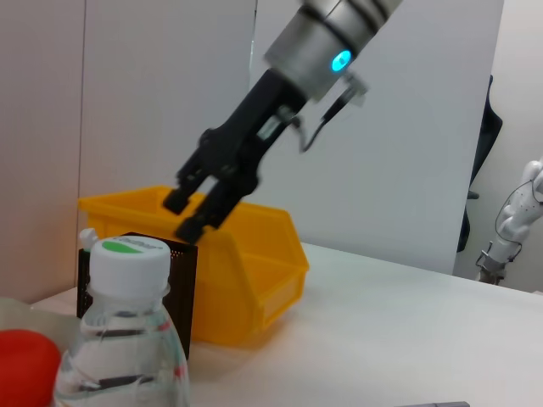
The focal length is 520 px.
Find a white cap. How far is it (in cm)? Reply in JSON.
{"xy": [129, 264], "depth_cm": 20.3}
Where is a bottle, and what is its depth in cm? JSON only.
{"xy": [125, 359], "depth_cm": 21.2}
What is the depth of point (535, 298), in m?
0.764
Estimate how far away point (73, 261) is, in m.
0.620
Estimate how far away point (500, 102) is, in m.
2.416
